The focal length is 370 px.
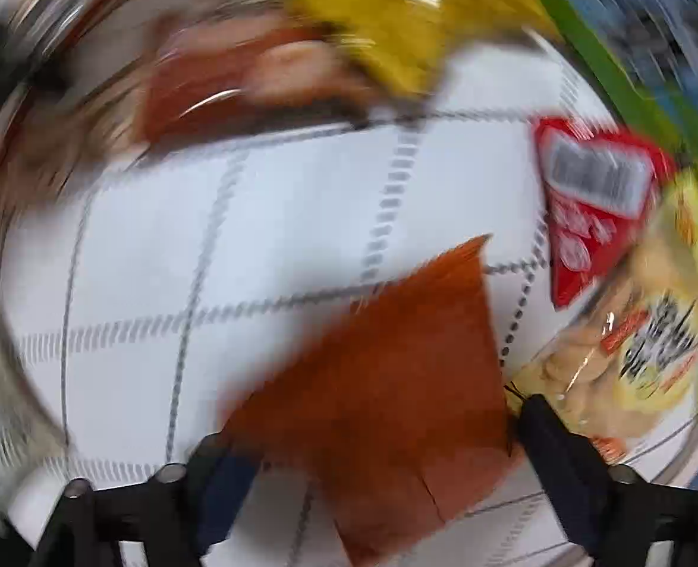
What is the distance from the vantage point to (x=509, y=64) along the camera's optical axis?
0.325 feet

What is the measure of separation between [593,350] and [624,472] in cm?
4.8

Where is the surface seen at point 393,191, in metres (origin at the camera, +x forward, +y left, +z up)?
(0.104, -0.012, 0.027)

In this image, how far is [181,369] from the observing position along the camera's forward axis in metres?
0.106

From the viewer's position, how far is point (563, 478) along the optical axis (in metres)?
0.070

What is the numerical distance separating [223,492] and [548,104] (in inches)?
6.09

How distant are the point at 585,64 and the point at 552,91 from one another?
23 mm

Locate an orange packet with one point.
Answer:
[392,402]

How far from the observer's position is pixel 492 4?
0.085 meters

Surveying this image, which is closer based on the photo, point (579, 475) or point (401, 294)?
point (579, 475)

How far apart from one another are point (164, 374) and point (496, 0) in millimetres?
161

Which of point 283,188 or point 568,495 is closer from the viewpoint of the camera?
point 568,495

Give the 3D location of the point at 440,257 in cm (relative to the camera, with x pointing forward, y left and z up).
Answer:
(10.5, -2.7, 0.8)

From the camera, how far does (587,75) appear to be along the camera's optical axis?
99 mm

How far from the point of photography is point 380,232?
105 mm

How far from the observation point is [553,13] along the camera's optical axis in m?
0.087

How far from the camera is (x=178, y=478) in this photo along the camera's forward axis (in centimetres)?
7.4
